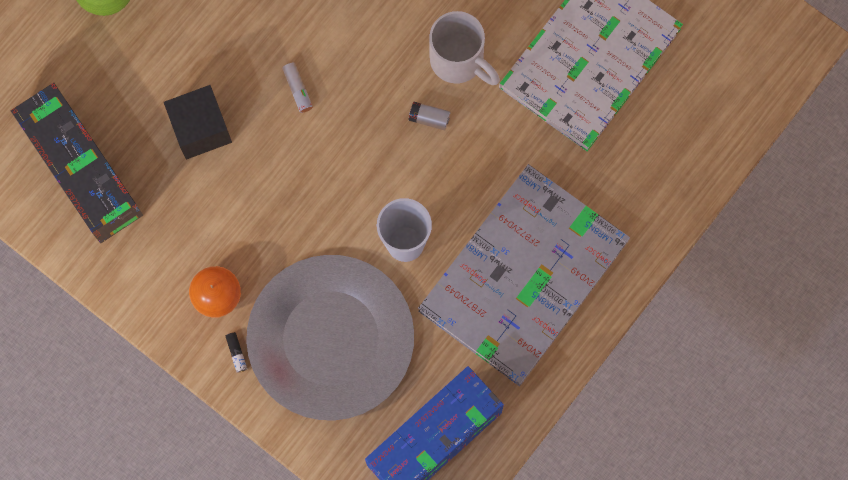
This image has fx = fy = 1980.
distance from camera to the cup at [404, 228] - 8.4 feet
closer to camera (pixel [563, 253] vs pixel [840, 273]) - pixel [563, 253]
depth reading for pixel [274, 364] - 8.2 feet
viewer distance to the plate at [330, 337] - 8.3 feet
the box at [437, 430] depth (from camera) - 7.9 feet
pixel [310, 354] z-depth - 8.2 feet
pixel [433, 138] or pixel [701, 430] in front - pixel [433, 138]
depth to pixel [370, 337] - 8.3 feet
